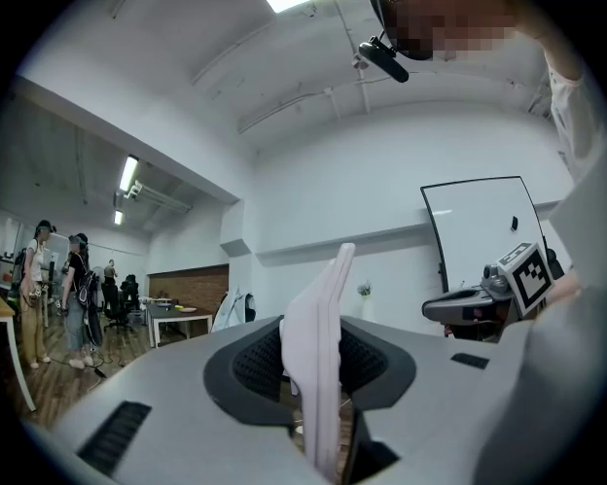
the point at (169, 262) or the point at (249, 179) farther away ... the point at (169, 262)
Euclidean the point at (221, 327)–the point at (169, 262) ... 3.3 m
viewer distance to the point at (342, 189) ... 1.3 m
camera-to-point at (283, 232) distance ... 1.5 m
